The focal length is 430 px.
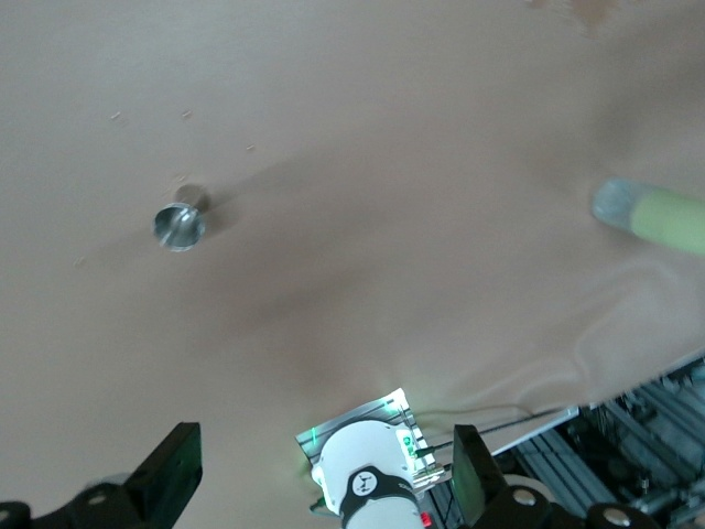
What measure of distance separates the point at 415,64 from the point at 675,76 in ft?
1.306

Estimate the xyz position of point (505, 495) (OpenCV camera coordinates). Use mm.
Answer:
(37, 56, 106)

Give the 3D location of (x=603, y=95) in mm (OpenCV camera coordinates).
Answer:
(349, -246, 599)

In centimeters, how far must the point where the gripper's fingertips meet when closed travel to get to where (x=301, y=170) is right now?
43.2

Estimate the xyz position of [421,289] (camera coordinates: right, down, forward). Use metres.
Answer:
(0.099, 0.031, 0.658)

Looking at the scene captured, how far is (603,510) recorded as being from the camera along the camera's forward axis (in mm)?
97

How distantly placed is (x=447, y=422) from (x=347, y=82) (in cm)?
60.1

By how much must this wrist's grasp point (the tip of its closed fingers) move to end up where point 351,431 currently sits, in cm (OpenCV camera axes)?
(0.2, 20.7, 54.3)

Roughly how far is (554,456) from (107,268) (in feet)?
5.089

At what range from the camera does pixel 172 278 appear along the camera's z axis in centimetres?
56.6

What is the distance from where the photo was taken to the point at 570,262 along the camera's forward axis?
2.303 ft

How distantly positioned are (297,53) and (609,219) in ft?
1.687

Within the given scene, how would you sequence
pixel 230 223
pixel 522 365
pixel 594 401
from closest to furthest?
pixel 230 223 < pixel 522 365 < pixel 594 401

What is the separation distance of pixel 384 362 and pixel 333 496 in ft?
0.727

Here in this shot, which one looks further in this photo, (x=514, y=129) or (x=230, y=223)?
(x=514, y=129)

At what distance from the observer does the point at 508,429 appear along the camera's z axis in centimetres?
82.4

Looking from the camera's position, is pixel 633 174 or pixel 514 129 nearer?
pixel 514 129

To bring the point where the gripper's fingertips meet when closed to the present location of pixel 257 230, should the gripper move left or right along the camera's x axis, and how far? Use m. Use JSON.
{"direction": "left", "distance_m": 0.122}

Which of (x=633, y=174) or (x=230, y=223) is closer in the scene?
(x=230, y=223)

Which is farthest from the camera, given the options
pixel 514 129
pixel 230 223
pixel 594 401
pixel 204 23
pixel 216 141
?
pixel 594 401

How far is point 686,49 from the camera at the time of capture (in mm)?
600

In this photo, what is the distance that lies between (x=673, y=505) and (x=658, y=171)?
104.3 cm

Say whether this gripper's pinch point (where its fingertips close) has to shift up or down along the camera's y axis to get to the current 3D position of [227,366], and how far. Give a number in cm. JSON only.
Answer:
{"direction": "down", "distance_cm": 8.3}

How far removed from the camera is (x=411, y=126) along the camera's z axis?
21.93 inches

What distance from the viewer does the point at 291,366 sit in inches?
26.01

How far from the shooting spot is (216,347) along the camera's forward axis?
2.033 ft

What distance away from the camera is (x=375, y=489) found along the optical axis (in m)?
0.612
